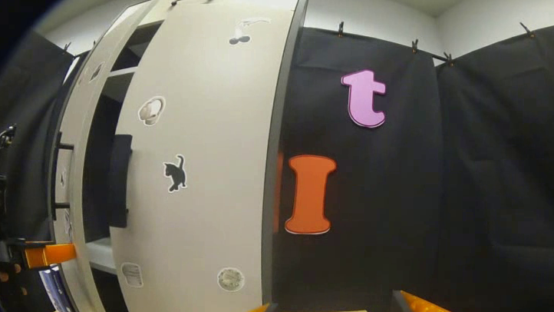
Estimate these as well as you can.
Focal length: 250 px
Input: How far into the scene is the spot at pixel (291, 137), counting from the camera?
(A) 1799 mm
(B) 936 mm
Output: (B)
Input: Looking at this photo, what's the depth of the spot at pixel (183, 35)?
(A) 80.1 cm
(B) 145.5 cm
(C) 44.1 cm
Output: (C)
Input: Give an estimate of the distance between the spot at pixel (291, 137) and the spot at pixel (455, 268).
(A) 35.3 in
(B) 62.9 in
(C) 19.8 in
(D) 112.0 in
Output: (A)
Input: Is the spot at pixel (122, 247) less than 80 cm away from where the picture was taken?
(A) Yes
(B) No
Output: (A)
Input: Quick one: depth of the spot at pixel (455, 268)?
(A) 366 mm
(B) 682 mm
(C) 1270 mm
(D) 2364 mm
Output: (B)
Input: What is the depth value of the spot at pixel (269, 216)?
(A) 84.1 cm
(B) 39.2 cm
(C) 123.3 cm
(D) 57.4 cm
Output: (B)
